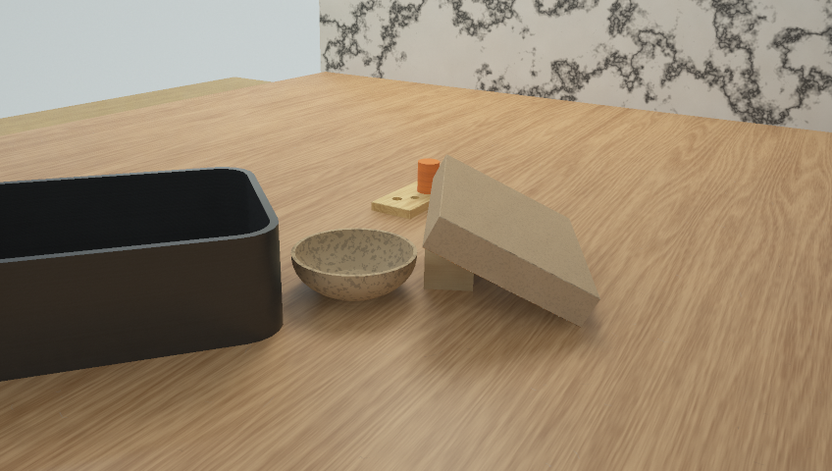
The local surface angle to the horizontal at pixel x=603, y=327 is 0°.
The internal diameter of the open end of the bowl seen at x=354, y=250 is 8.2 cm.
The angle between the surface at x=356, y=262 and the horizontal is 37°.
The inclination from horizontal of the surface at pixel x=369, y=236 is 82°.
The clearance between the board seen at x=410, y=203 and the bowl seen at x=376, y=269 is 10.5 cm.
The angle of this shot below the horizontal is 21°.
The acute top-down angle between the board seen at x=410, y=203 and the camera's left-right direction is 59°.
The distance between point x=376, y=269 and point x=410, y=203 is 14.1 cm.
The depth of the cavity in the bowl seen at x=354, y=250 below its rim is 2.6 cm.
